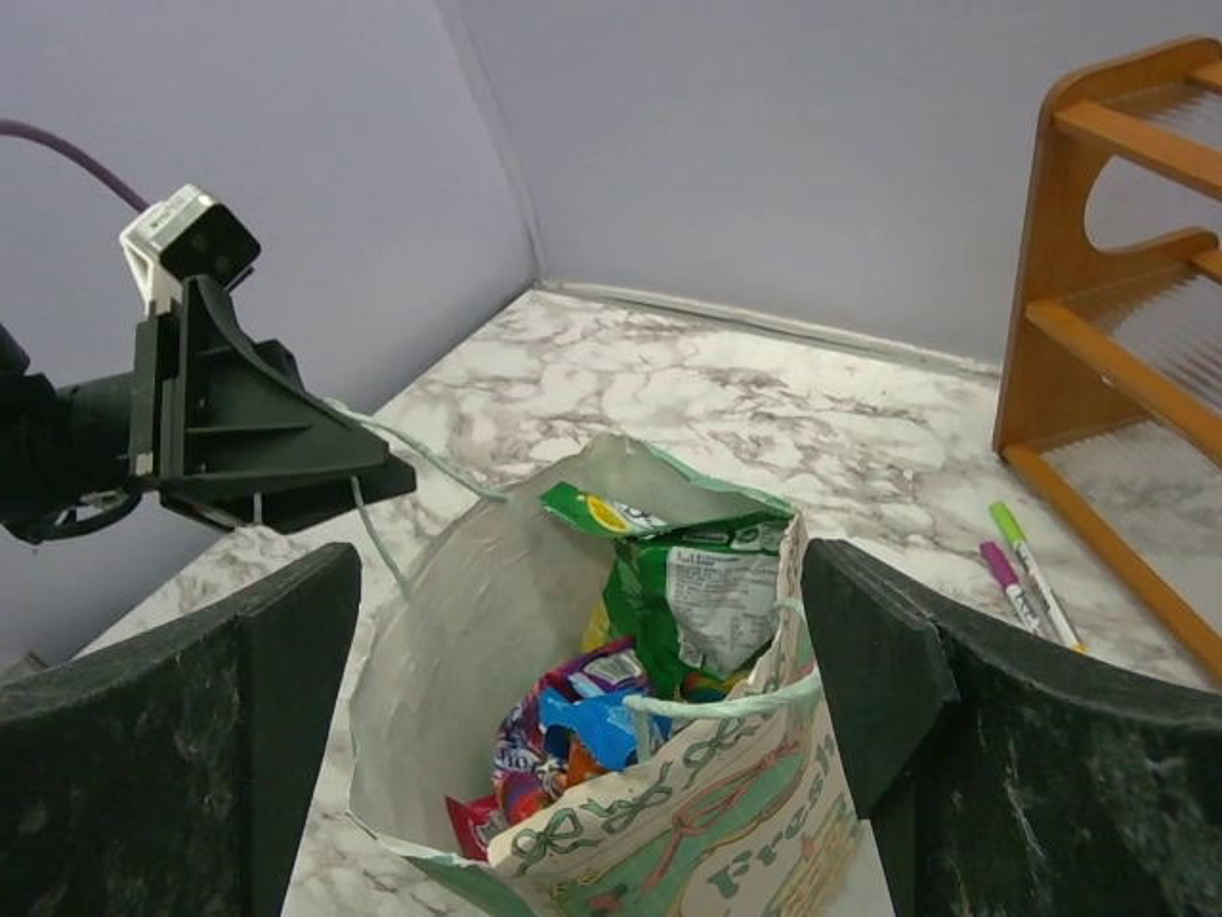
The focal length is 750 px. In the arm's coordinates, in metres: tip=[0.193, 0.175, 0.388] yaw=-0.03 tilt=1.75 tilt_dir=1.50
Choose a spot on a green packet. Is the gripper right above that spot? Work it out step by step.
Green packet: pixel (690, 587)
Spot straight below the gripper: below the picture
Offset right in the picture ≈ 0.009 m
Offset up in the picture ≈ 0.129 m
Picture right, in the arm's axes = (cos(yaw), sin(yaw)) = (cos(-0.03), sin(-0.03)) = (1.000, -0.030)
Picture up, in the arm's axes = (-sin(yaw), cos(yaw)) = (0.030, 1.000)
Move = offset right × picture right + offset up × picture up = 0.009 × (1.000, -0.030) + 0.129 × (0.030, 1.000) = (0.013, 0.129) m
Goal = tip + move = (0.193, 0.175) + (0.013, 0.129) = (0.206, 0.304) m
Distance to move = √(0.013² + 0.129²) = 0.130 m
Lined up (within 0.02 m)? 0.130 ≥ 0.02, so no
